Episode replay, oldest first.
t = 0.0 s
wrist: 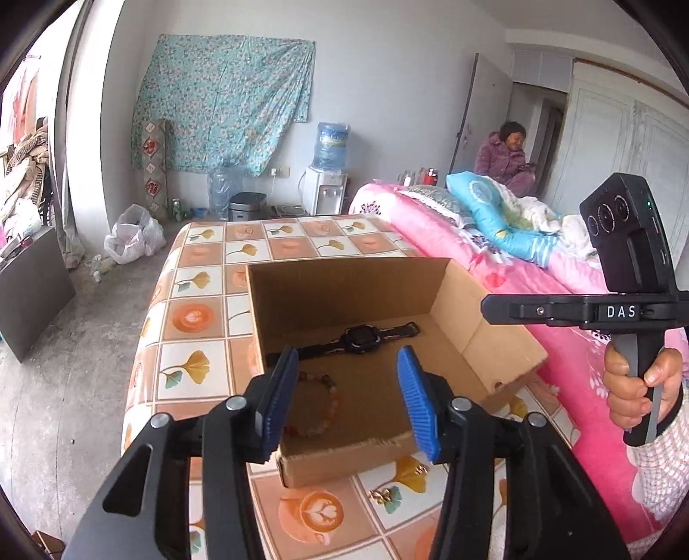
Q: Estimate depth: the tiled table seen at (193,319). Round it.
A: roughly 34 centimeters
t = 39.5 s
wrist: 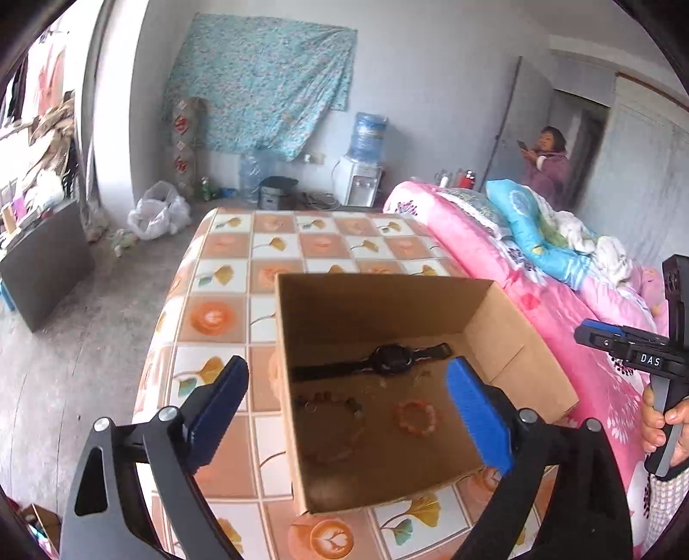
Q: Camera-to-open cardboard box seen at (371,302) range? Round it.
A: roughly 31 centimeters
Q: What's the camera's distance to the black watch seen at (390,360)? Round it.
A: roughly 32 centimeters
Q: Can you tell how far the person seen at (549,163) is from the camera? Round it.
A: roughly 125 centimeters
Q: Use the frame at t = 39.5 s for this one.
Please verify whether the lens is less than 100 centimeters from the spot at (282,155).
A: no
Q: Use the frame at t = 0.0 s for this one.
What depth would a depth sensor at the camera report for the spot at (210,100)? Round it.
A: roughly 134 centimeters
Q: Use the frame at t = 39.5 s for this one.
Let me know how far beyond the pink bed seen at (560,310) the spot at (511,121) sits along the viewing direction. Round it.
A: roughly 129 centimeters
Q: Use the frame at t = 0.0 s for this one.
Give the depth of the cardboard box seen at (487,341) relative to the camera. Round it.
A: roughly 33 centimeters
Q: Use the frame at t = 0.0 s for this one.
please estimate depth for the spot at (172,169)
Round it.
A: roughly 152 centimeters
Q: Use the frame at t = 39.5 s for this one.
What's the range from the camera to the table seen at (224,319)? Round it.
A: roughly 34 centimeters
